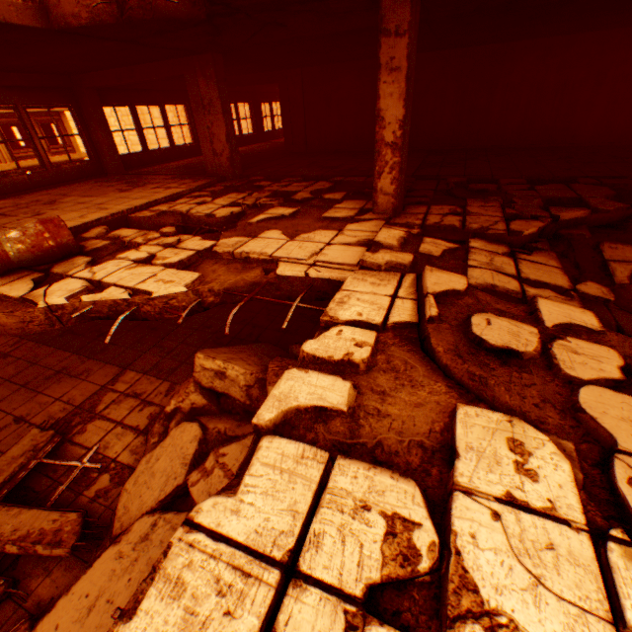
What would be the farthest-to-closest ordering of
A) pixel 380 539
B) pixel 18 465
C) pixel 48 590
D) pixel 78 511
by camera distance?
pixel 18 465 → pixel 78 511 → pixel 48 590 → pixel 380 539

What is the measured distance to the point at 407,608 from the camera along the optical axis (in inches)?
46.6

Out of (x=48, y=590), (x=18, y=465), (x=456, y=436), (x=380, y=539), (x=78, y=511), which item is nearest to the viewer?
(x=380, y=539)

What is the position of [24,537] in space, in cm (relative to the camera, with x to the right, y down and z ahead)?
(-344, 261, 372)

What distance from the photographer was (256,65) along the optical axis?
9.55 meters

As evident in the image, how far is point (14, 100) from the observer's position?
8.09 meters

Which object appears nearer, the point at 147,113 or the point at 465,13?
the point at 465,13

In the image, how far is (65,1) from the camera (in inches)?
176

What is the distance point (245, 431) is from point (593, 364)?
12.3 ft

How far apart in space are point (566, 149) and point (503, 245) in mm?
8017

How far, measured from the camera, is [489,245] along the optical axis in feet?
13.5

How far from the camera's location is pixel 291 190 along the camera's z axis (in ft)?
23.0

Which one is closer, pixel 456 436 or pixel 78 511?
pixel 456 436

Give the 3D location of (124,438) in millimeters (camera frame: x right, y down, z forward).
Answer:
(-3219, 2071, 5324)

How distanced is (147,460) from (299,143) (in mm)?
12126

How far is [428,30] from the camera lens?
647 centimetres

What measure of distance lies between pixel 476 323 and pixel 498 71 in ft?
35.2

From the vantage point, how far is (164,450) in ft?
14.1

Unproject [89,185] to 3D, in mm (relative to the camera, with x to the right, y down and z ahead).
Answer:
(-6600, -3811, 9203)

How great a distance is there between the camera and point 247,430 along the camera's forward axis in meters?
4.29

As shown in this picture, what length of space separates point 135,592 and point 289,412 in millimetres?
1025

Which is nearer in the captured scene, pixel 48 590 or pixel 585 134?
pixel 48 590

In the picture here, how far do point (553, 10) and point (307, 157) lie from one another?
24.1 feet
